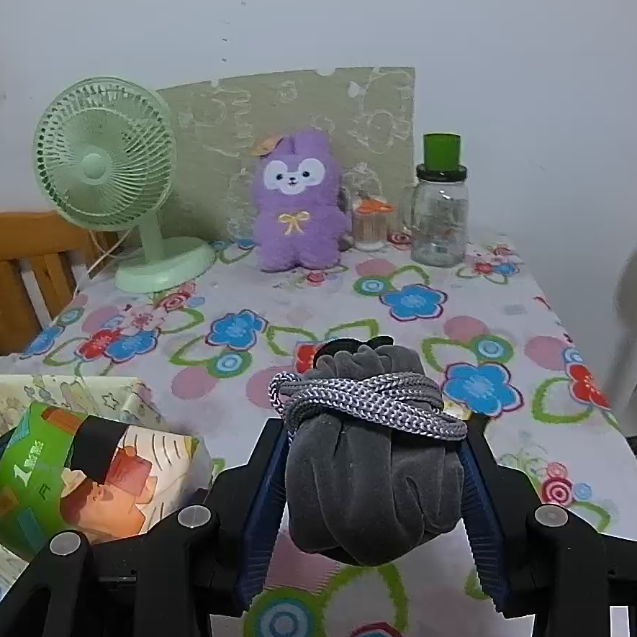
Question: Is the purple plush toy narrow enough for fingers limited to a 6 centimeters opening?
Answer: No

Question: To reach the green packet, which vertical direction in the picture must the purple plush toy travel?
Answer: Down

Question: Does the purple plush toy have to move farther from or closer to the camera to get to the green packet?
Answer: Closer

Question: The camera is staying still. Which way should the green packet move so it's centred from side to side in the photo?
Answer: Right

